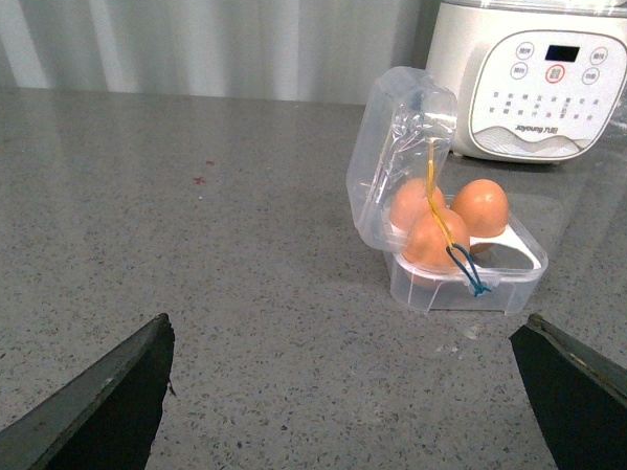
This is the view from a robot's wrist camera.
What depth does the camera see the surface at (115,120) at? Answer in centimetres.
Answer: The surface at (115,120) sits about 59.6 centimetres away.
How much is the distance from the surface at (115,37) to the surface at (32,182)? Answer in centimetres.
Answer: Somewhere around 39.0 centimetres.
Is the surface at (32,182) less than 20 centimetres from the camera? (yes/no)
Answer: no
